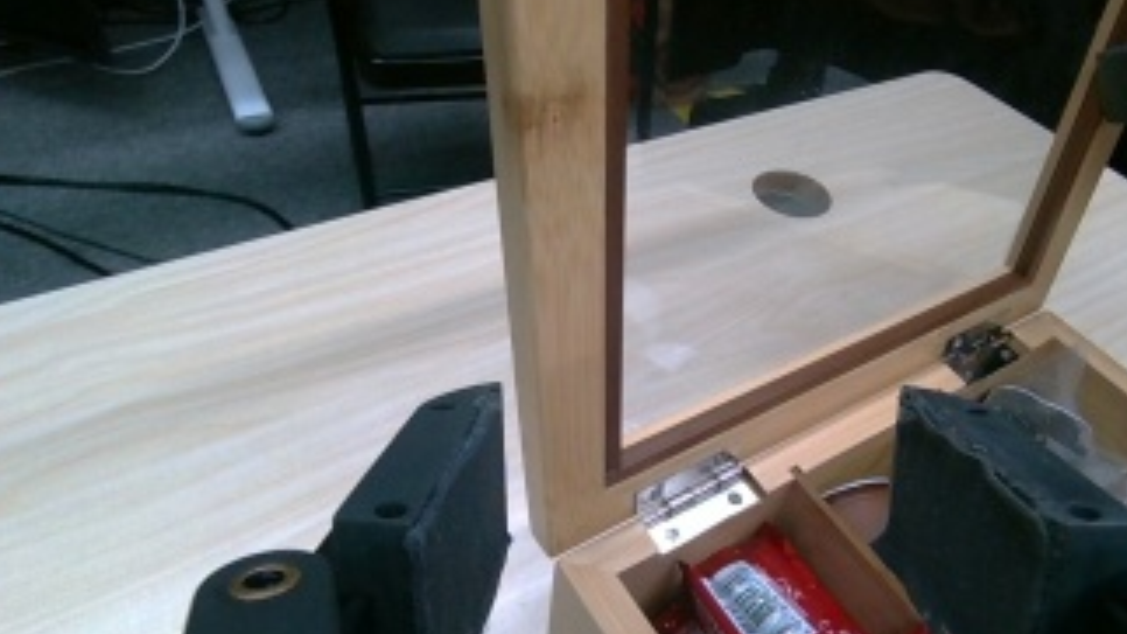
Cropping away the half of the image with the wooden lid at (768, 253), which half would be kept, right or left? left
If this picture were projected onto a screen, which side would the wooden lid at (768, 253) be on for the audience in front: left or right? right
